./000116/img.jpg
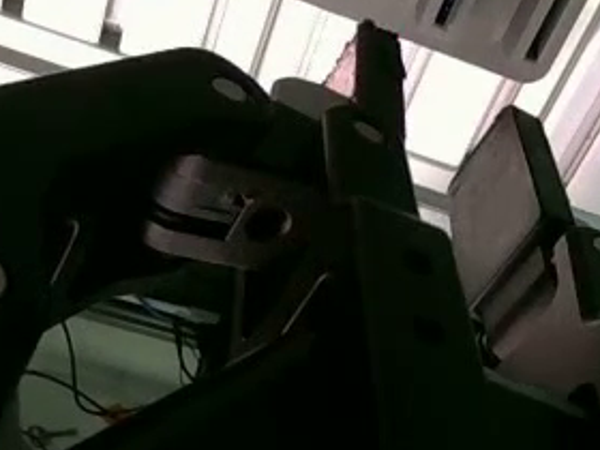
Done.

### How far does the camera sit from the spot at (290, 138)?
11.3 cm.

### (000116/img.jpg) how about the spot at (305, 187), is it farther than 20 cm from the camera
Nope.

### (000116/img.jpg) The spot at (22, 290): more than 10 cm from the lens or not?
Nope.

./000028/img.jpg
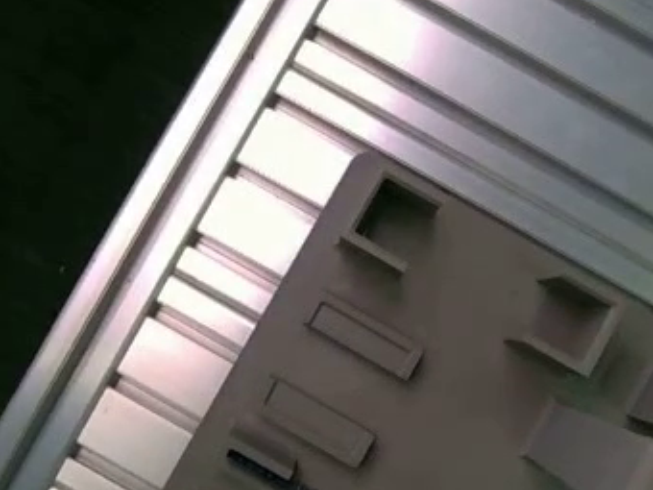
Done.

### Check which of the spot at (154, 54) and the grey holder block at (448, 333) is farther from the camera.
The spot at (154, 54).

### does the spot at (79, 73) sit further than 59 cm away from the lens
Yep.

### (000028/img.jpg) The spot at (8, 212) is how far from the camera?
121.4 cm.

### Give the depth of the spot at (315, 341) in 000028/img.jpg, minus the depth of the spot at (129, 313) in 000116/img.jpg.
-103.6 cm.

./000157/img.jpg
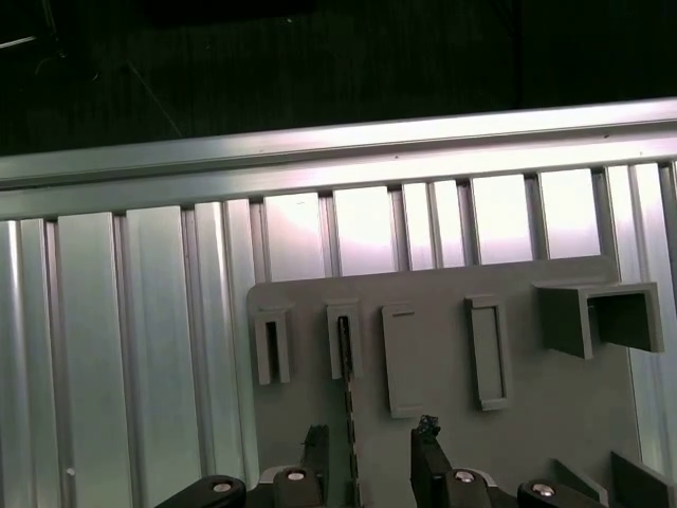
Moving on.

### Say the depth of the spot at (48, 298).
23.3 cm.

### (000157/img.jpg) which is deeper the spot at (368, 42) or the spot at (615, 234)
The spot at (368, 42).

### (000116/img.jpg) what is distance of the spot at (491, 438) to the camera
7.3 cm.

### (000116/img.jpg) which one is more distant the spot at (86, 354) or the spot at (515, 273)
The spot at (86, 354).

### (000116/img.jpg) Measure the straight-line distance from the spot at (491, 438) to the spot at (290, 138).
5.3 cm.

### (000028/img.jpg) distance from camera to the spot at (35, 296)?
120.0 cm.

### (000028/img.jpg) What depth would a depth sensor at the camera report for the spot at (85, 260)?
120.4 cm.

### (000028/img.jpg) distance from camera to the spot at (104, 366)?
37.5 cm.

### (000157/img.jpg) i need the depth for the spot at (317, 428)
15.0 cm.

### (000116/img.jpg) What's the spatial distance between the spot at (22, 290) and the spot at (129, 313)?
136.0 cm.

